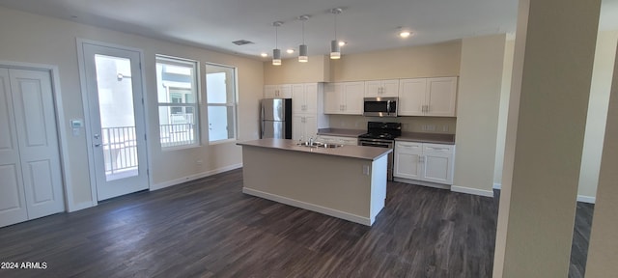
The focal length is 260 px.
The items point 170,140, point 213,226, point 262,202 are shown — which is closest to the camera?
point 213,226

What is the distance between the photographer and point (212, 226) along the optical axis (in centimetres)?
332

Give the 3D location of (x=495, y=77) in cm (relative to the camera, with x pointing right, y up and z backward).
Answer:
(298, 98, -420)

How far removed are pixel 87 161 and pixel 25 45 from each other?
5.40 feet

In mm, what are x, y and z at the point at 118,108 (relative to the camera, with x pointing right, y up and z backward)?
(-3067, 489, -4227)

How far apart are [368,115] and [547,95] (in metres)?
4.29

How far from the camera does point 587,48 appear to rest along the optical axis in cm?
128

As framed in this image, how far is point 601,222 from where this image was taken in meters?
0.81

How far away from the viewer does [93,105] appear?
154 inches

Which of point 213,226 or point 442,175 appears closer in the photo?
point 213,226

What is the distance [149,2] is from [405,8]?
115 inches

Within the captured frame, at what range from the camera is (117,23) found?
3736 mm

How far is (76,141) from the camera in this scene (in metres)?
3.78

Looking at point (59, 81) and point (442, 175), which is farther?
point (442, 175)

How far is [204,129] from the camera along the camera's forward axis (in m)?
5.54

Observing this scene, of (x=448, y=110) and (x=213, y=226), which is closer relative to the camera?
(x=213, y=226)

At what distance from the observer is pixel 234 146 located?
247 inches

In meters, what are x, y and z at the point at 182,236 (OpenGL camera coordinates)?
(-1.48, -1.13, -3.07)

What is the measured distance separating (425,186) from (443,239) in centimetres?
211

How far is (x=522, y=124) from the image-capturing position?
4.57 feet

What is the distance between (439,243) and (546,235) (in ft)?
5.38

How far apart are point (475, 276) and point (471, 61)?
11.3 feet

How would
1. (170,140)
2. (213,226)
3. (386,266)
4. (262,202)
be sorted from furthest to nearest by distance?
(170,140) > (262,202) > (213,226) > (386,266)
